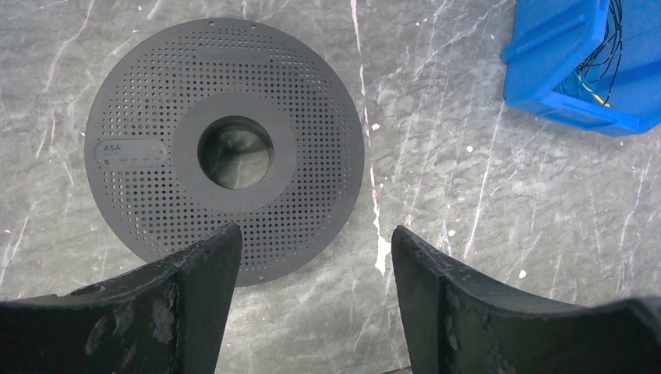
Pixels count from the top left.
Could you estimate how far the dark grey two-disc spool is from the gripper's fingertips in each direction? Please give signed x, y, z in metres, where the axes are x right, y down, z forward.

(-0.073, -0.100, 0.097)

